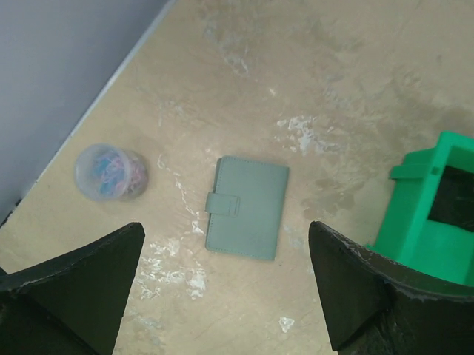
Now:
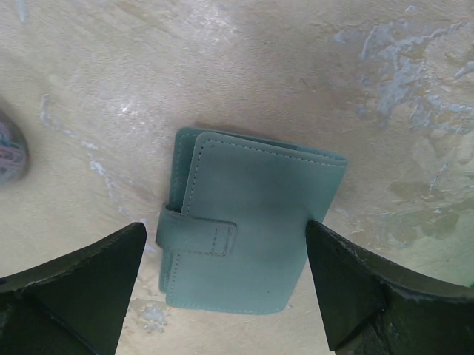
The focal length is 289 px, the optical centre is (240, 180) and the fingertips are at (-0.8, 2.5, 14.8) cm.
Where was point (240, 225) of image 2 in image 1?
[242, 198]
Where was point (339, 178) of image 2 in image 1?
[288, 175]
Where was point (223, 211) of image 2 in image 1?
[233, 191]
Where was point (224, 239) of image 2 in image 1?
[234, 205]
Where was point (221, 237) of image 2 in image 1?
[233, 204]
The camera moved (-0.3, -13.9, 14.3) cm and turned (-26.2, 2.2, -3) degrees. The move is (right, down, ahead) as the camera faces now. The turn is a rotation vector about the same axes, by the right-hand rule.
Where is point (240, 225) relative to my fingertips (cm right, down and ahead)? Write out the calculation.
Same point in image 1: (242, 198)
Lens distortion: small
With the camera's turn undone = (242, 198) rotated by (26.2, -2.2, 3) degrees = (233, 59)
Parallax in y = 59 - 225 = -166 px
Pixels from centre = 59 - 180 = -121 px
Depth = (focal length * move down - pixels from centre * move ahead) / parallax = (289 * (-13.9) - (-121) * 14.3) / (-166) = (-4017.1 - (-1730.3)) / (-166) = -2286.8 / (-166) = 13.8 cm
Right of the camera = (x - centre x) * depth / focal length = (240 - 240) * 13.8 / 289 = 0.0 cm
Down from the camera = (y - centre y) * depth / focal length = (225 - 180) * 13.8 / 289 = 2.1 cm
From the fingertips = (right, down, depth) - fingertips = (0.0, 2.1, 13.8) - (-0.8, 2.5, 14.8) = (0.8, -0.4, -1.0) cm
Between the fingers? yes
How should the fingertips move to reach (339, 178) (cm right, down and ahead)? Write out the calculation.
Same point in image 1: (288, 175)
Lens distortion: small
With the camera's turn undone = (288, 175) rotated by (26.2, -2.2, 3) degrees = (286, 35)
Parallax in y = 35 - 178 = -143 px
Pixels from centre = 35 - 180 = -145 px
Depth = (focal length * move down - pixels from centre * move ahead) / parallax = (289 * (-13.9) - (-145) * 14.3) / (-143) = (-4017.1 - (-2073.5)) / (-143) = -1943.6 / (-143) = 13.6 cm
Right of the camera = (x - centre x) * depth / focal length = (339 - 240) * 13.6 / 289 = 4.7 cm
Down from the camera = (y - centre y) * depth / focal length = (178 - 180) * 13.6 / 289 = -0.1 cm
From the fingertips = (right, down, depth) - fingertips = (4.7, -0.1, 13.6) - (-0.8, 2.5, 14.8) = (5.5, -2.6, -1.2) cm
Between the fingers? no
